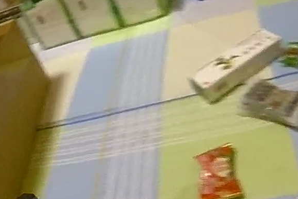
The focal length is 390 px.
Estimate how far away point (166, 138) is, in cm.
46.4
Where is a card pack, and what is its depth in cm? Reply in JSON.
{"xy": [278, 105], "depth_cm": 41.6}
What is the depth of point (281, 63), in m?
0.493
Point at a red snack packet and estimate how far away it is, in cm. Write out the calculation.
Pixel: (219, 175)
Opposite edges: (199, 178), (235, 171)
Size in the image = √((235 − 199)² + (178 − 171)²) = 37 px
Actual size ≈ 3.8 cm
Depth = focal length × actual size / size in the image = 390 × 3.8 / 37 = 40.1 cm
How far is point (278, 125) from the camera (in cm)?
42.3
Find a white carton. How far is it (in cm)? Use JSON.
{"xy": [237, 66], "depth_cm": 47.8}
